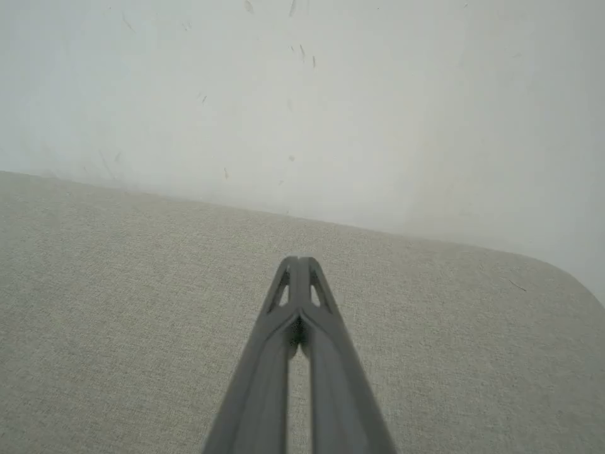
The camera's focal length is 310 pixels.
Input: What is the depth value of the point at 594,139? Roughly is fine.
Output: 432 millimeters
Input: distance the point at 263,104 and the point at 30,123
Roughly is fine.
Output: 504 millimeters
Input: Tell me the distance from the viewpoint to the point at 576,150. Roughly is fine.
Output: 445 millimeters
Input: Depth of the point at 78,360 from the viewer? Roughly is fine.
Output: 225 millimeters
Input: how much deeper in the frame is the point at 339,82 than the point at 16,265
Roughly is fine.
Output: 158 millimeters
Input: Now determine: the point at 30,123 or the point at 263,104, which is farther from the camera?
Output: the point at 30,123
Input: how far is the point at 339,82 from the point at 576,150 in real life
Roughly is fine.
Output: 362 millimeters
